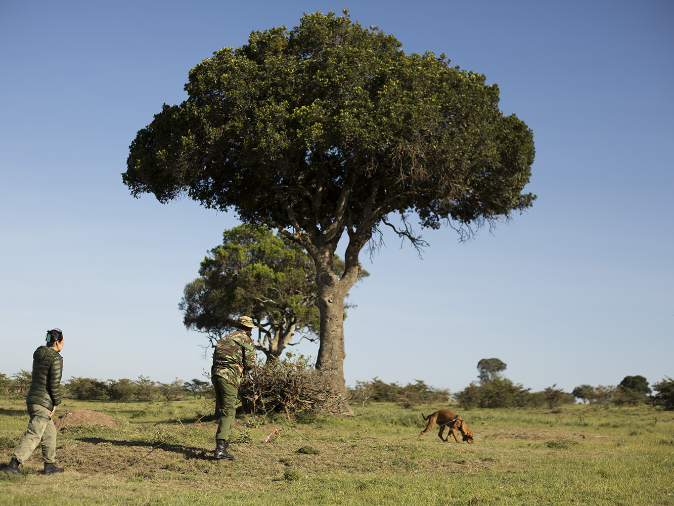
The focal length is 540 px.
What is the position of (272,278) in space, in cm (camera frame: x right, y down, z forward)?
(-422, 164, 3511)

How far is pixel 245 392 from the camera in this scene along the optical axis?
12973 millimetres

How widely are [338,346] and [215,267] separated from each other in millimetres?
22535

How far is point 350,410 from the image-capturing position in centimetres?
1606

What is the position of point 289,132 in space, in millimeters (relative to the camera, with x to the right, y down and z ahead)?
(-1410, -3558, 15849)

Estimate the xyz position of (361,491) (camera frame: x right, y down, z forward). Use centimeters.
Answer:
(32, 307, 691)

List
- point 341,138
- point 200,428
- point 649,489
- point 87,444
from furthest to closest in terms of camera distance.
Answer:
point 341,138 → point 200,428 → point 87,444 → point 649,489

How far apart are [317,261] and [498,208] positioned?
7083 millimetres

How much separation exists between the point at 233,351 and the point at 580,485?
5.33 meters

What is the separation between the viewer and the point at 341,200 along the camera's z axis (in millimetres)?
17631

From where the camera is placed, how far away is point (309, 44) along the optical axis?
691 inches

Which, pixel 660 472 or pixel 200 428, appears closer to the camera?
pixel 660 472

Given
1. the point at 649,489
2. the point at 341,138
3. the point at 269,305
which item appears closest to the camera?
the point at 649,489

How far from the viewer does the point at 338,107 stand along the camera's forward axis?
1571 cm

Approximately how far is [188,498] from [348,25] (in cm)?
1540

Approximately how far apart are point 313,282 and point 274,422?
24.3 meters

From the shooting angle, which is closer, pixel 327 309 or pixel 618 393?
pixel 327 309

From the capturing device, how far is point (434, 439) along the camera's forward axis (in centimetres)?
1310

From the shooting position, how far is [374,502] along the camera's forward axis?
637 centimetres

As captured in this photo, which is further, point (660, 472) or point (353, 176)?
point (353, 176)

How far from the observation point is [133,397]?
30.2m

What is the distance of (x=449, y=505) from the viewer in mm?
6298

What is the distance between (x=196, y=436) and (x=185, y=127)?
10263 millimetres
